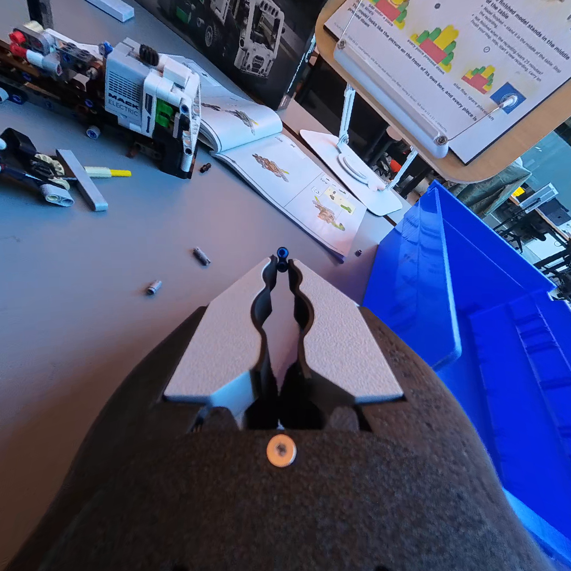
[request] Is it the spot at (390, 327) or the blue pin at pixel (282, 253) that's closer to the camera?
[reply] blue pin at pixel (282, 253)
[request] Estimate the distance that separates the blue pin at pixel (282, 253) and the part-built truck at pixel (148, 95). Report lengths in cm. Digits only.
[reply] 15.8
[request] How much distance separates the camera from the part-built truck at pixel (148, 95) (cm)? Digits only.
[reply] 17.5
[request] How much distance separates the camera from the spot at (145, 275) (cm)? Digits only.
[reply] 16.1
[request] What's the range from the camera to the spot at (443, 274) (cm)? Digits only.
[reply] 14.7
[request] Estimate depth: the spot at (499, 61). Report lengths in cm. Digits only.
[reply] 29.4
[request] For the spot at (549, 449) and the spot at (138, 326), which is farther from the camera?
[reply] spot at (549, 449)
